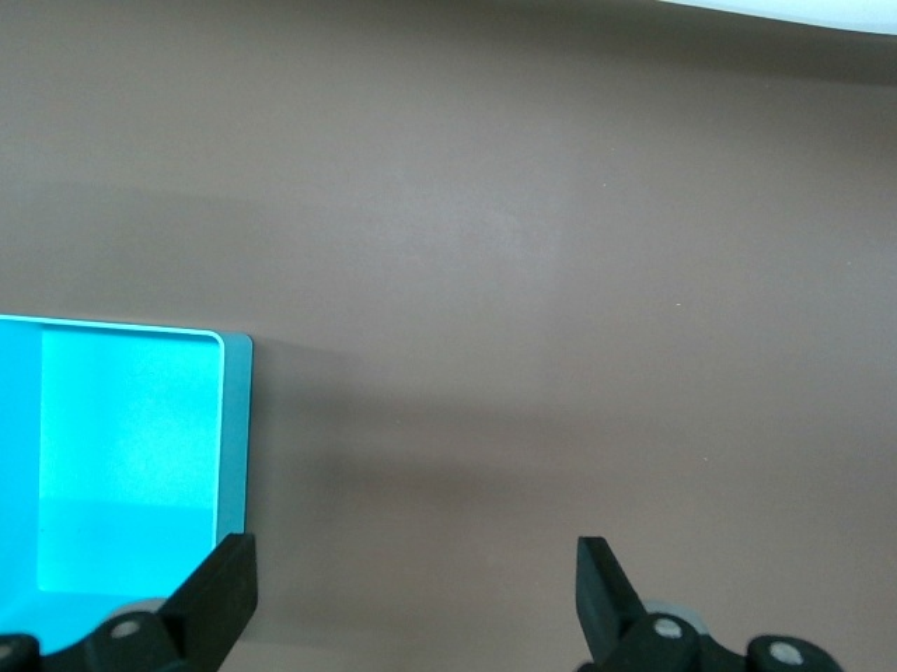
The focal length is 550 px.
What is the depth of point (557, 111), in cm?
56.3
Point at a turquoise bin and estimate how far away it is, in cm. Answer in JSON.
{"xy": [126, 416], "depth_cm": 58.1}
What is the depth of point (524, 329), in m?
0.583
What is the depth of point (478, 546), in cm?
60.4
